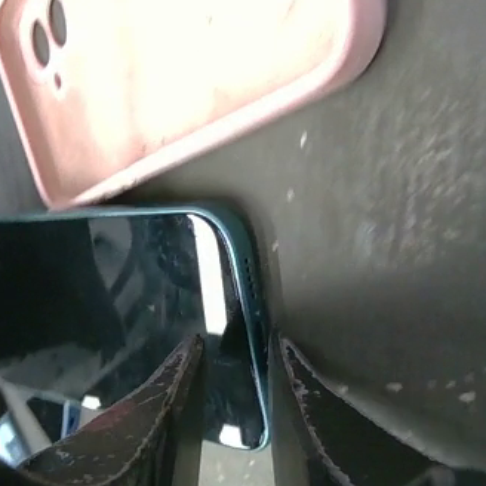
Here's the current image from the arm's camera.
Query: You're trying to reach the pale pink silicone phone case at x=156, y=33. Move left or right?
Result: left
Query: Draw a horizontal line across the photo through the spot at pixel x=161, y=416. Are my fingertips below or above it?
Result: above
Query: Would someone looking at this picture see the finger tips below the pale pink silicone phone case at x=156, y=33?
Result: yes
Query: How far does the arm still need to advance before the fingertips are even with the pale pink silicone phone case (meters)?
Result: 0.066 m
